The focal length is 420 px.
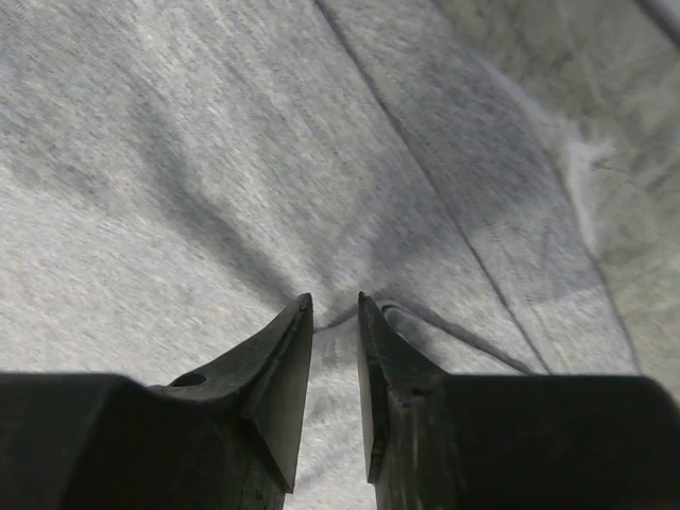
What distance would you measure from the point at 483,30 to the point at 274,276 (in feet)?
0.359

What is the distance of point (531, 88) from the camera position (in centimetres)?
11.6

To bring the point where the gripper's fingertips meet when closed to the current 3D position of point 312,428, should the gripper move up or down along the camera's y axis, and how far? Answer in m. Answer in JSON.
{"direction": "down", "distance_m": 0.077}

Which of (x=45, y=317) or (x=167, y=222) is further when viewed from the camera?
(x=45, y=317)

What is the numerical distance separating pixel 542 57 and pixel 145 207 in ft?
0.469

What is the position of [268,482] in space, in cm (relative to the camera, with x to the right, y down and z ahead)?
(-1.7, 4.7, 8.5)

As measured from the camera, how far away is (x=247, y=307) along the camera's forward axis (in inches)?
6.97

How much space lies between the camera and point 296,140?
0.134 meters

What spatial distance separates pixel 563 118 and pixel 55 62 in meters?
0.158

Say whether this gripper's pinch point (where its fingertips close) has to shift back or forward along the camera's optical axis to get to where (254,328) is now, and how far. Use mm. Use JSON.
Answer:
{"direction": "forward", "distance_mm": 35}

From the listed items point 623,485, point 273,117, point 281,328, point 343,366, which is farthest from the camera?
point 343,366

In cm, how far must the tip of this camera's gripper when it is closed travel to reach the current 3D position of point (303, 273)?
2.1

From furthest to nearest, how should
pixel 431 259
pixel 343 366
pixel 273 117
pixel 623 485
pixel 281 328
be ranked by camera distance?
1. pixel 343 366
2. pixel 431 259
3. pixel 273 117
4. pixel 281 328
5. pixel 623 485

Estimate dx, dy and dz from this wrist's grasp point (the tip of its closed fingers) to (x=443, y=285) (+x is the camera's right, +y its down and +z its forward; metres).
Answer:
(0.041, -0.006, 0.008)

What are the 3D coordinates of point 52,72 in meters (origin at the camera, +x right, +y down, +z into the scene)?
(-0.097, -0.059, 0.135)

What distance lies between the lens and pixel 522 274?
15.1 centimetres

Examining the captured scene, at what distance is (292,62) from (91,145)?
0.082 m

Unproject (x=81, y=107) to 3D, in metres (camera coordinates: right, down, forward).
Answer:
(-0.091, -0.049, 0.140)

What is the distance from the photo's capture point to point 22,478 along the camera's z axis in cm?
2.9

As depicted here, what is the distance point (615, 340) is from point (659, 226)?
0.051 metres

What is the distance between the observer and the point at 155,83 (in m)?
0.132

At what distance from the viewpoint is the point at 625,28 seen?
105 mm

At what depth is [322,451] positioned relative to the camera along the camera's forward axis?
0.780ft

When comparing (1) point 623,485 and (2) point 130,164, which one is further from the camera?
(2) point 130,164

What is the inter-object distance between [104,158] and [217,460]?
0.132m

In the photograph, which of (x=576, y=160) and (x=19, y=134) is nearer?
(x=576, y=160)

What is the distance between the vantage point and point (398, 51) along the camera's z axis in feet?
0.381
